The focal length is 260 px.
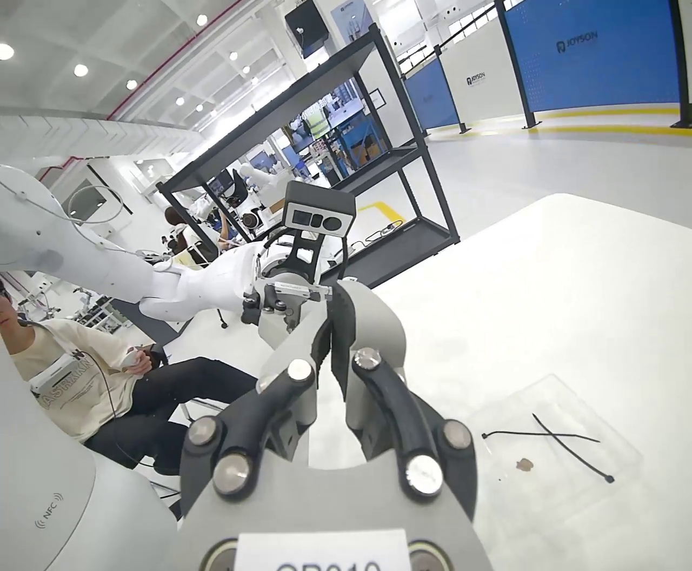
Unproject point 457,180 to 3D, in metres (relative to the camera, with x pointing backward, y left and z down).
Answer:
(-2.216, -1.062, -0.999)

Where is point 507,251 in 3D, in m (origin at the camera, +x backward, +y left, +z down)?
(-0.443, -0.299, -0.074)

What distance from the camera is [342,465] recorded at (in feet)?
1.053

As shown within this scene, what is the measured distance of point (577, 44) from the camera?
4.821ft

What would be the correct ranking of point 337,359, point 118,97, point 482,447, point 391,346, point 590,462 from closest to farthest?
1. point 391,346
2. point 337,359
3. point 590,462
4. point 482,447
5. point 118,97

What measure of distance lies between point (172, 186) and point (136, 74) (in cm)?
451.1

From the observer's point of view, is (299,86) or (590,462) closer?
(590,462)

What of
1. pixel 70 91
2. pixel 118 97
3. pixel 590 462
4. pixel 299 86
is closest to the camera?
pixel 590 462

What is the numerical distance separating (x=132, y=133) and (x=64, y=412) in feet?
15.899

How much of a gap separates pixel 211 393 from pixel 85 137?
4.500m

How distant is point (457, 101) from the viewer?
2.893 meters

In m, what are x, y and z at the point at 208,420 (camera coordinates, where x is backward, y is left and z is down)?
(-0.070, 0.035, 0.035)

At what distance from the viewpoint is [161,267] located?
0.464 meters

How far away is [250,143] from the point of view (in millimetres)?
934

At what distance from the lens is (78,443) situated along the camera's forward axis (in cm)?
33.5

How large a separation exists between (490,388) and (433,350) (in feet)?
0.301

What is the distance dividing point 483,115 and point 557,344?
3409 mm

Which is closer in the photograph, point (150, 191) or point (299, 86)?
point (299, 86)

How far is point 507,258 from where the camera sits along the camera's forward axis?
0.429m

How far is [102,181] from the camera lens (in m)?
3.967

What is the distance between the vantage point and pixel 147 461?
2.713 feet

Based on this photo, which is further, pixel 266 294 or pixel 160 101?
pixel 160 101

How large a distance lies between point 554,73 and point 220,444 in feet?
9.687
